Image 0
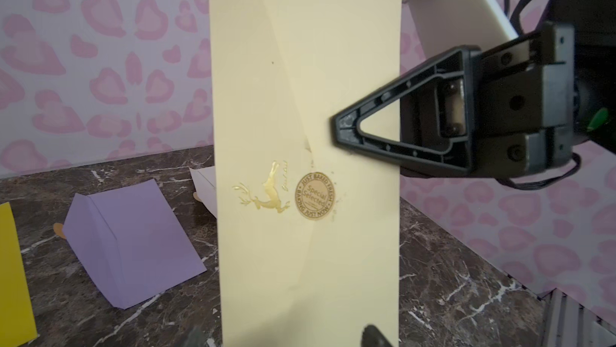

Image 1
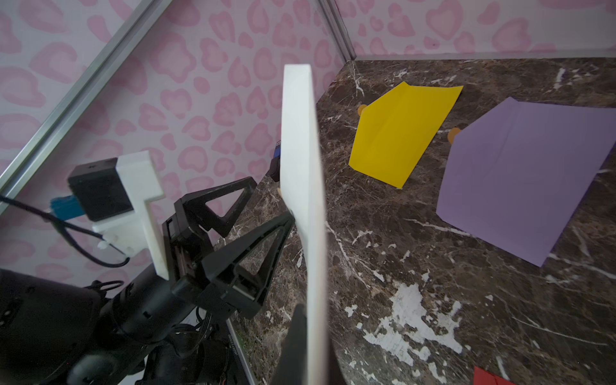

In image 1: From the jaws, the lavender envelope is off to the right as seen in the photo.
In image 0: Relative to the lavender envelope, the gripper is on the right.
